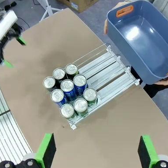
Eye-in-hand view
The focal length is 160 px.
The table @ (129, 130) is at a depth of 26 in.
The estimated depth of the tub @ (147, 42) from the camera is 21 in.
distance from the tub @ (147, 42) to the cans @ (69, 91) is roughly 14 in
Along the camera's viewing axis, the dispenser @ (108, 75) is 29 in out.
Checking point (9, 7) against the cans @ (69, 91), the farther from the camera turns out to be point (9, 7).
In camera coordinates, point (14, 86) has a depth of 30 in.
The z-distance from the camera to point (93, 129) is 26 in.
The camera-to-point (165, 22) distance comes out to 19 in.
